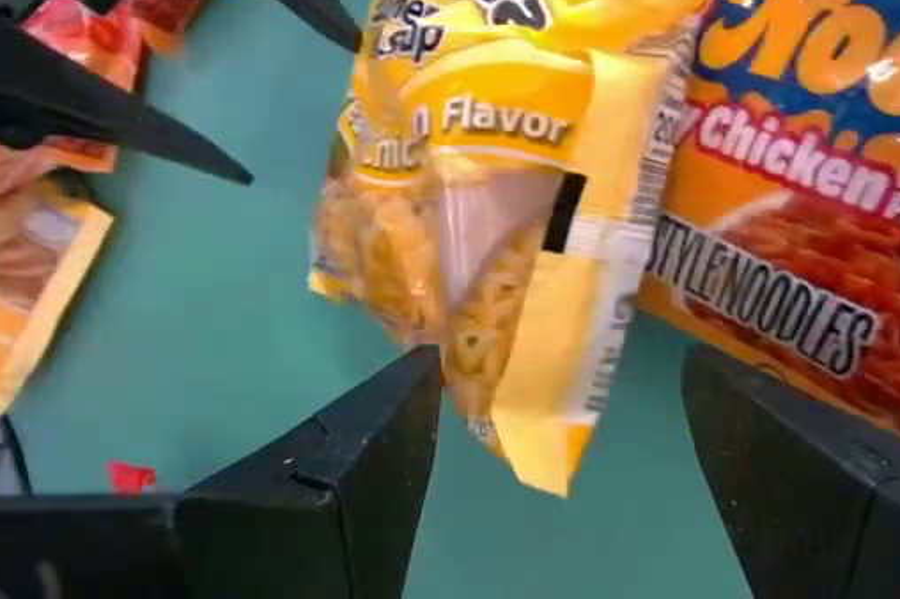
**After a vertical cut through the gripper's center, which piece, right or left, should I keep to get rid of the yellow packet seen at 31,234?**
Right

**Suppose the image is mirrored so that its left and right trade places. Is the yellow packet seen at 31,234 then on the left or right side?**
Right

